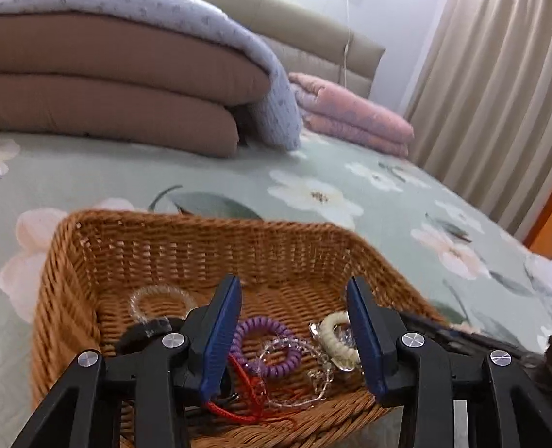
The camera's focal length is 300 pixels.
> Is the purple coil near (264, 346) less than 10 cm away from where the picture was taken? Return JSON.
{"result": false}
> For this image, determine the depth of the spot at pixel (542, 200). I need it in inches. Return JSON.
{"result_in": 45.3}
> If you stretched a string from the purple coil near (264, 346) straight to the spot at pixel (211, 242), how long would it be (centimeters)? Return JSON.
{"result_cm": 9.9}
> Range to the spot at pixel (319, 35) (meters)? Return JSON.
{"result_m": 1.518}
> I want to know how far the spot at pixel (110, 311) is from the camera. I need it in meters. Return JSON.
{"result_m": 0.194}
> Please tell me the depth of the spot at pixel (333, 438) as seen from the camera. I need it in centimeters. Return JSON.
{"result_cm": 11.8}
